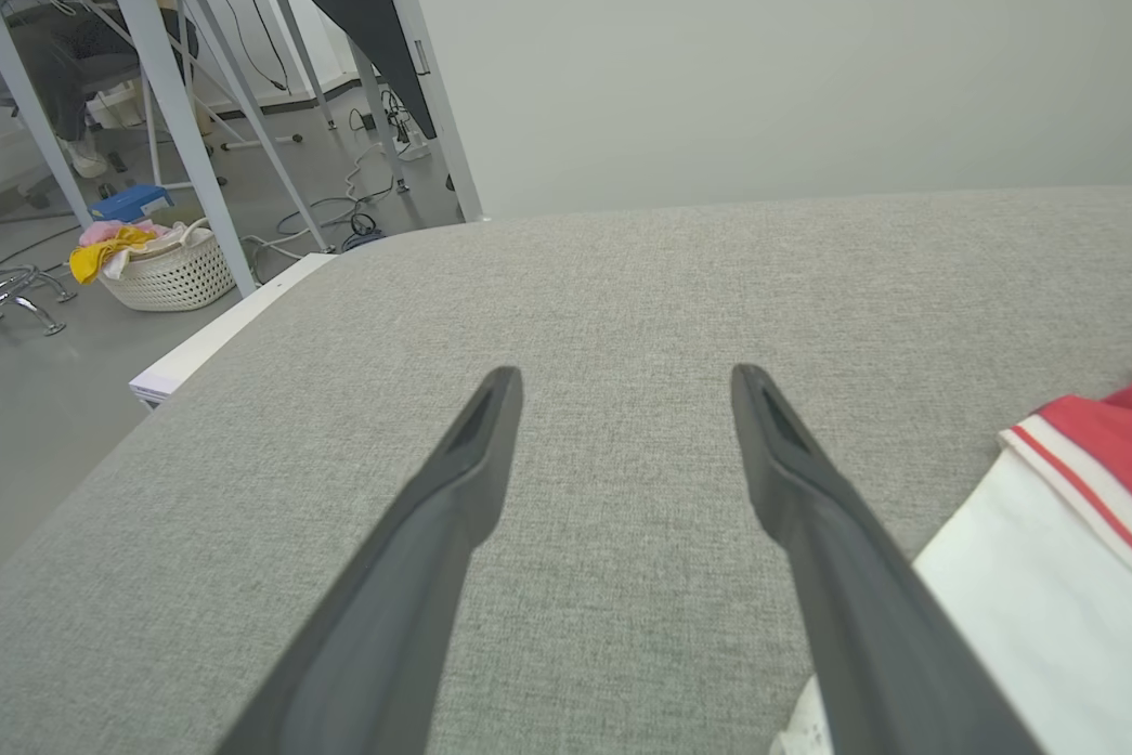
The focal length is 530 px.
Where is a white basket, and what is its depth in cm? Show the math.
Location: (178, 280)
Edges: (155, 253), (184, 310)
Apparent span = √((184 − 155)² + (310 − 253)²) = 64 px
Actual span ≈ 13.2 cm
Depth = focal length × actual span ÷ apparent span = 530 × 13.2 ÷ 64 = 109.3 cm
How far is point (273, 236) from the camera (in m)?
1.44
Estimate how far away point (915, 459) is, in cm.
18.0
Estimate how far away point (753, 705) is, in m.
0.14
